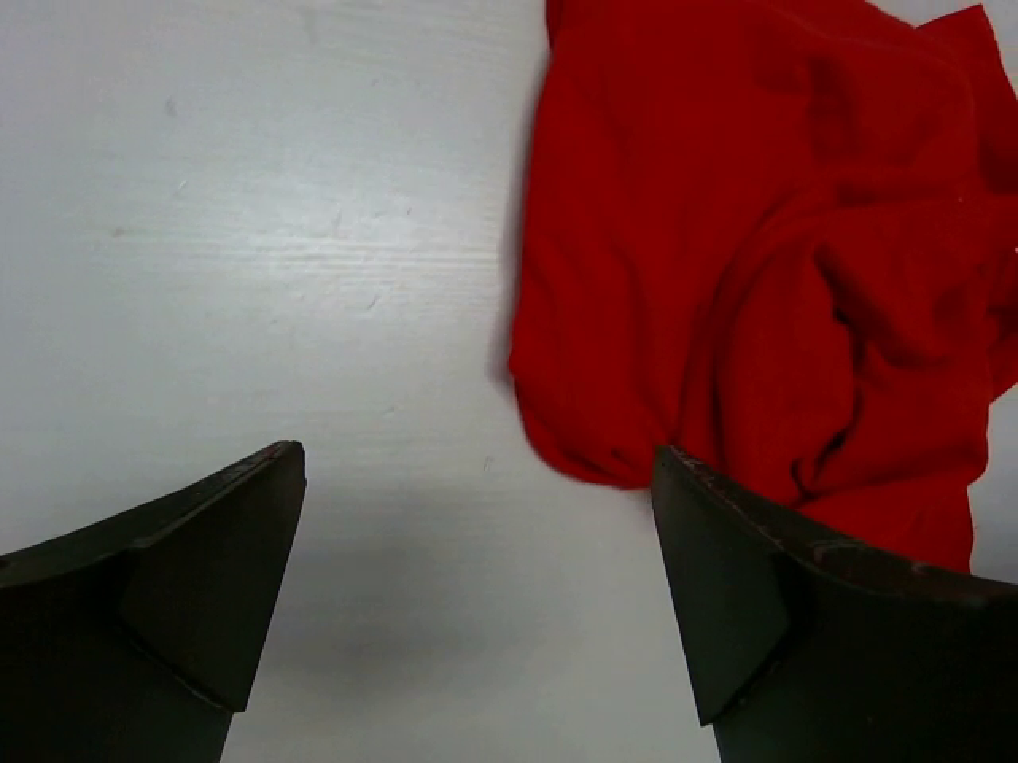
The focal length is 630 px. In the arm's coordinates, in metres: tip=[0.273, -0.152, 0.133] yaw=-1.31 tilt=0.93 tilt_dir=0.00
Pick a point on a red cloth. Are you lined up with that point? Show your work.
Red cloth: pixel (769, 271)
Going straight down, the gripper lands at: (393, 426)
Offset right in the image ≈ 0.146 m
Offset up in the image ≈ 0.065 m
Image right, in the arm's axes = (cos(yaw), sin(yaw)) = (cos(-1.31), sin(-1.31)) = (0.258, -0.966)
Image up, in the arm's axes = (-sin(yaw), cos(yaw)) = (0.966, 0.258)
Move = offset right · image right + offset up · image up = 0.146 · (0.258, -0.966) + 0.065 · (0.966, 0.258) = (0.100, -0.124) m
Goal = tip + move = (0.273, -0.152) + (0.100, -0.124) = (0.373, -0.276) m
Length of the move = √(0.100² + (-0.124)²) = 0.159 m
Lined up (within 0.02 m)? 0.159 ≥ 0.02, so no
